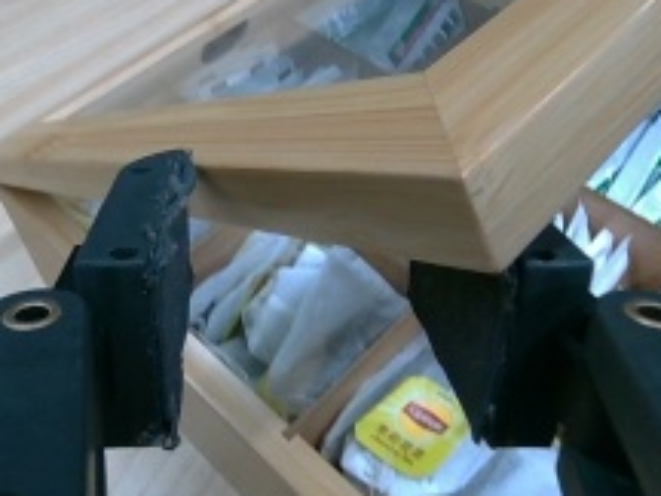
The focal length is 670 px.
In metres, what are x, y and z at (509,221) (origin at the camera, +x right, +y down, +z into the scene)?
(0.021, -0.003, 0.081)

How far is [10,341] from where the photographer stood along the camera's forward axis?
0.067 meters

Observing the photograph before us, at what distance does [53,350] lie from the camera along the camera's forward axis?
6.6cm

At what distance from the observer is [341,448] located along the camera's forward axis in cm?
20.6

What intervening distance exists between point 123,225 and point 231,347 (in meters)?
0.147

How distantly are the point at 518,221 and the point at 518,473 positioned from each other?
0.464ft

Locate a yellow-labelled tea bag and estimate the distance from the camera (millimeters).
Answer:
(408, 424), 206 millimeters

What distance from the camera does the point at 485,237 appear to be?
0.259 feet

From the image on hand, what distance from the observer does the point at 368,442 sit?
201 millimetres

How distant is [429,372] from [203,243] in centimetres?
8.7

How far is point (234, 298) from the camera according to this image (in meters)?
0.224

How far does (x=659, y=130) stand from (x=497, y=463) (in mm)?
154

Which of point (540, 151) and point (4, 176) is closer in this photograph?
point (540, 151)

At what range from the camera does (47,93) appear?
37.8 cm

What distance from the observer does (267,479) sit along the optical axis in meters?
0.198

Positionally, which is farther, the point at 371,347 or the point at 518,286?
the point at 371,347

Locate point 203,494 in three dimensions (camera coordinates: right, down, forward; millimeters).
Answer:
(-48, 93, 249)

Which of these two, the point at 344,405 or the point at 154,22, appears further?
the point at 154,22
